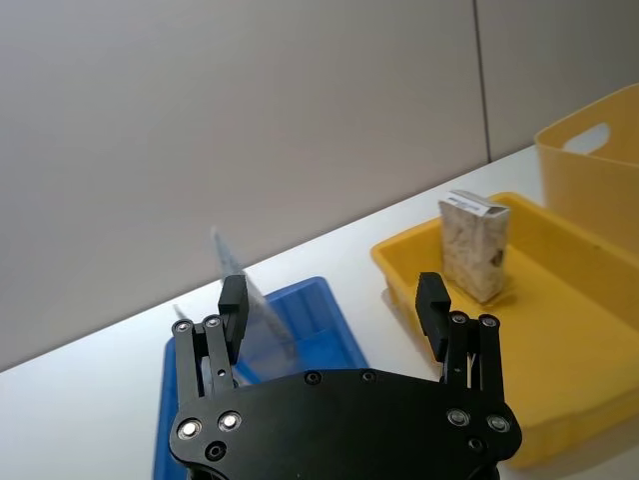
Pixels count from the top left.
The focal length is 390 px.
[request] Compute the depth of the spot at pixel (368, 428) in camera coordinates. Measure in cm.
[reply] 10.5
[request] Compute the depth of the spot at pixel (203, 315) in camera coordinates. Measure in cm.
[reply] 51.9
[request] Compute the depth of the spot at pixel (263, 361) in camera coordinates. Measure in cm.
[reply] 33.7
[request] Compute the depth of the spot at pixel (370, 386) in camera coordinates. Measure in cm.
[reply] 11.7
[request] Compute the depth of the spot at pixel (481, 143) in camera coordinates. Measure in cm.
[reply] 59.8
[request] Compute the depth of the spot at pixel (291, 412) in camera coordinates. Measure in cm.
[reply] 11.0
